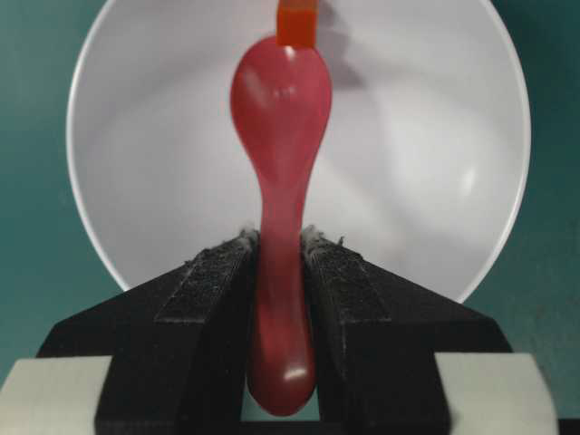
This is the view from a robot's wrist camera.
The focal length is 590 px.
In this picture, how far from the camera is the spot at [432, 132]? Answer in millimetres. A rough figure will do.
226 mm
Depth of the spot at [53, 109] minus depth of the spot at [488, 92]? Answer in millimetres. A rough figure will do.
77 mm
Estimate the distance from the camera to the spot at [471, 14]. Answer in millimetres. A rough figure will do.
186 mm
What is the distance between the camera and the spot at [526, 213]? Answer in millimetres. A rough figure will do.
253 mm
